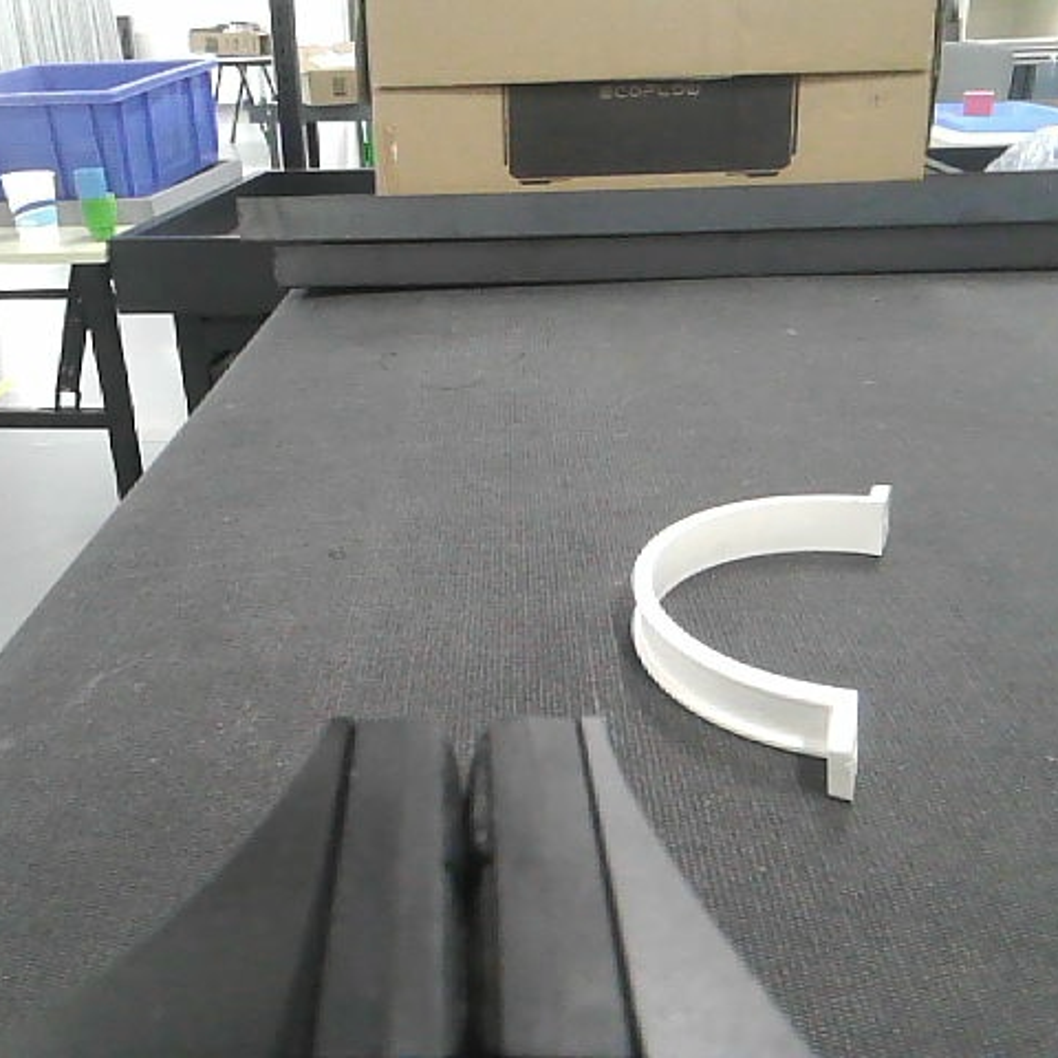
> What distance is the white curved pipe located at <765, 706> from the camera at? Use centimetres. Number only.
35
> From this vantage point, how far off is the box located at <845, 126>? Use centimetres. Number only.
94
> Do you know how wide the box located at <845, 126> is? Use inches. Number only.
3
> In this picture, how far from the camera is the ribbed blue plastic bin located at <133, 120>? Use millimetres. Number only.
1677
